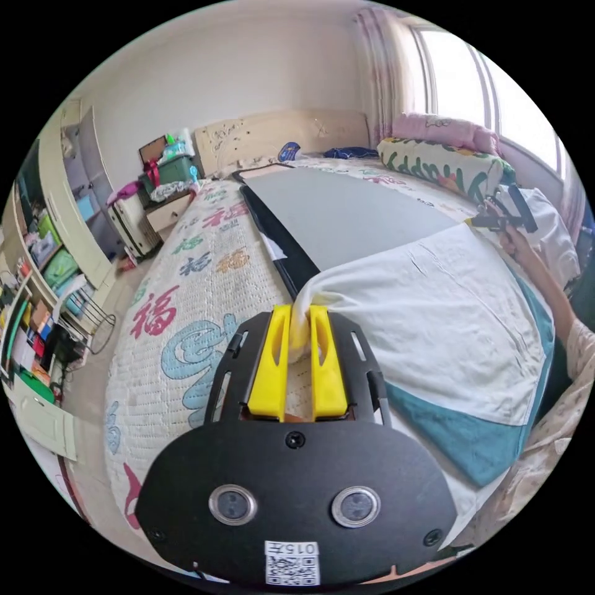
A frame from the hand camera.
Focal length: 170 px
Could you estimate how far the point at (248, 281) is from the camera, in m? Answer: 0.29 metres from the camera.
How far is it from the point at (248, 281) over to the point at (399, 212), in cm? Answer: That's roughly 45 centimetres.
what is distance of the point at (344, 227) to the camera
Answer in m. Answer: Its depth is about 0.37 metres.
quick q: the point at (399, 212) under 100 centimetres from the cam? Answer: yes
